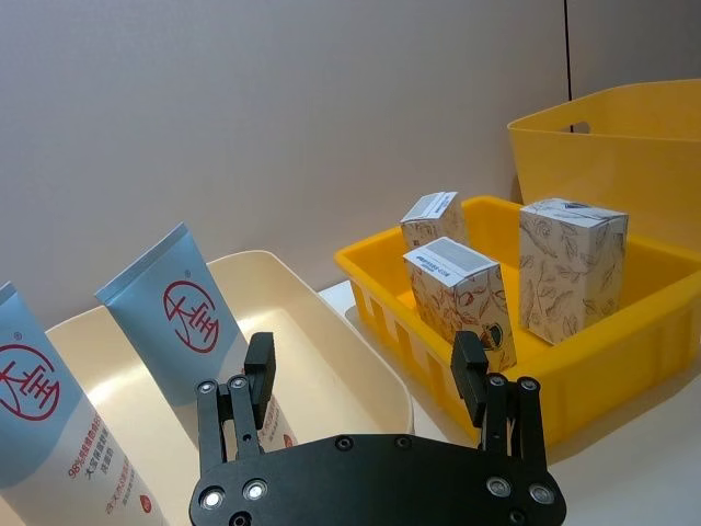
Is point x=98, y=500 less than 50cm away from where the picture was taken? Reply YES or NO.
YES
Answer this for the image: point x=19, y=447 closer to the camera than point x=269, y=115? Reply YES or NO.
YES
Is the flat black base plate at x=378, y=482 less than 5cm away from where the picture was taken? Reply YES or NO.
NO
